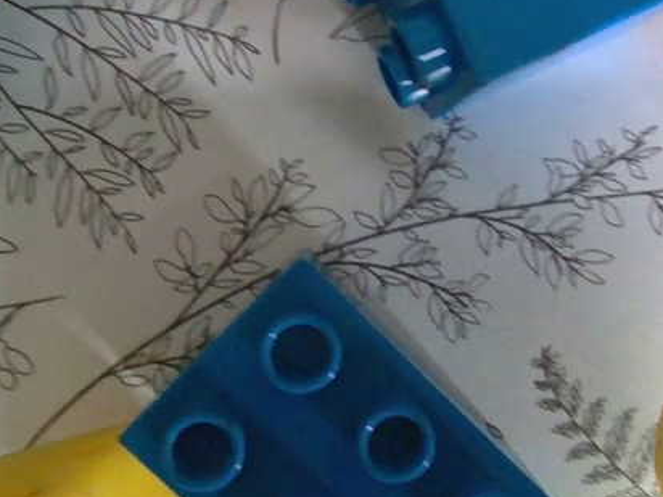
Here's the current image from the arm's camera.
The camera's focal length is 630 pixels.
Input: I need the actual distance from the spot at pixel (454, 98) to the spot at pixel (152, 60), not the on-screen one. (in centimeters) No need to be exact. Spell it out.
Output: Five centimetres
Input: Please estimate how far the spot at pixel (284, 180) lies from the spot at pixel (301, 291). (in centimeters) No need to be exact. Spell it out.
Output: Two centimetres
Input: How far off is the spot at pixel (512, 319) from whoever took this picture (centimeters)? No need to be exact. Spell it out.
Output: Ten centimetres
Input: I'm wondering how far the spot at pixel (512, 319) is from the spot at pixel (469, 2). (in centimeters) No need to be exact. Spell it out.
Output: Five centimetres
